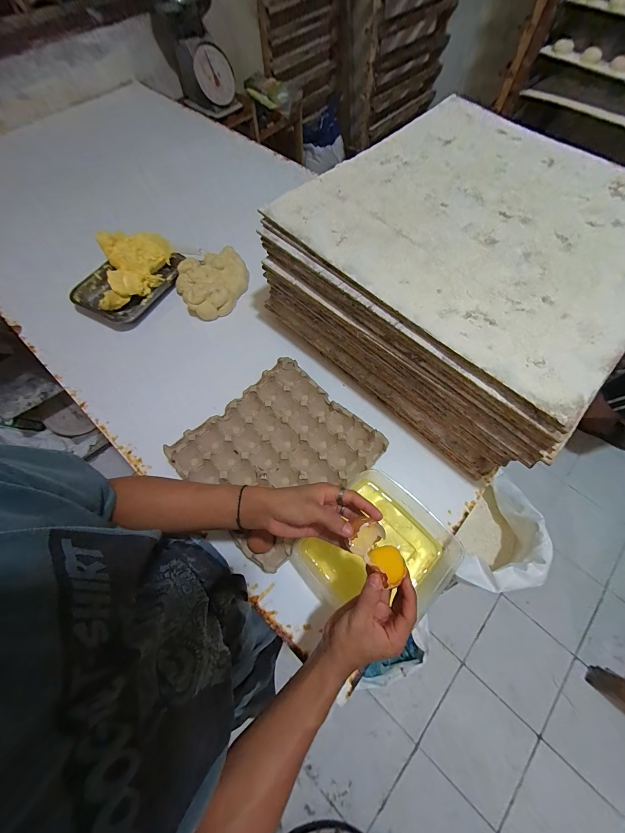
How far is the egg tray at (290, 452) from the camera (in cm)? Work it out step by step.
Edge pixels: (360, 418), (239, 548)
Physical size ≈ 34.4 cm
Size in the image = √((360 − 239)² + (548 − 418)²) = 178 px
Focal length ≈ 290 px
Depth = focal length × physical size ÷ size in the image = 290 × 34.4 ÷ 178 = 56.0 cm
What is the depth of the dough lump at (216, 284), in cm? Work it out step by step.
Edge pixels: (212, 252), (212, 321)
Physical size ≈ 17.7 cm
Size in the image = 321 − 252 = 69 px
Depth = focal length × physical size ÷ size in the image = 290 × 17.7 ÷ 69 = 74.4 cm
